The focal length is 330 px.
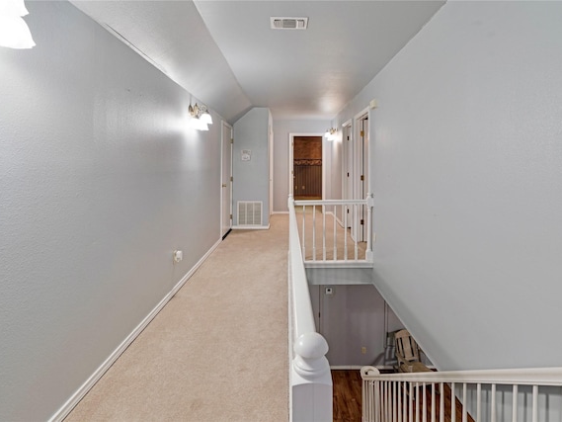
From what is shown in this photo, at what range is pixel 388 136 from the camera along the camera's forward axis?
360 cm

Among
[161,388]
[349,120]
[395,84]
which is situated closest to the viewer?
[161,388]

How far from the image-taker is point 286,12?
2476mm

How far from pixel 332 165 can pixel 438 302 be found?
596 cm

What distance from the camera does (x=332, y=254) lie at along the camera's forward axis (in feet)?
15.4

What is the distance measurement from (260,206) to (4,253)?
18.1 ft

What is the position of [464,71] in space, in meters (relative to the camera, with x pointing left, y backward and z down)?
(-1.15, -2.05, -0.87)

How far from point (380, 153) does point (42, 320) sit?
11.4ft

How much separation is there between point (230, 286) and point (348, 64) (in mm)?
2791

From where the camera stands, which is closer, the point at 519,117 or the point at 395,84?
the point at 519,117

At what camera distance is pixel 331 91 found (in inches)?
202

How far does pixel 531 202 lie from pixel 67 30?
2461 millimetres

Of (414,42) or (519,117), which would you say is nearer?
(519,117)

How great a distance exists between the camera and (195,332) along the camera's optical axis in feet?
8.70

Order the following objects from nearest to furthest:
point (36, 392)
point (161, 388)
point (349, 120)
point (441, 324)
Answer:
point (36, 392), point (161, 388), point (441, 324), point (349, 120)

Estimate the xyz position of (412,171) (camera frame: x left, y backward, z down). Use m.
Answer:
(-1.18, -2.95, -0.35)

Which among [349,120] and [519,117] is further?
[349,120]

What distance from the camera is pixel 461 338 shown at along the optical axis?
213cm

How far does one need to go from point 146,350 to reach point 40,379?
33.6 inches

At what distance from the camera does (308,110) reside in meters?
6.95

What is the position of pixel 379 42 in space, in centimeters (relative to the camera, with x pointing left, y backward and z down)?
(-91, -304, -154)

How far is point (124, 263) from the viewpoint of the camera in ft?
7.88

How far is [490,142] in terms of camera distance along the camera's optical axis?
1.82m
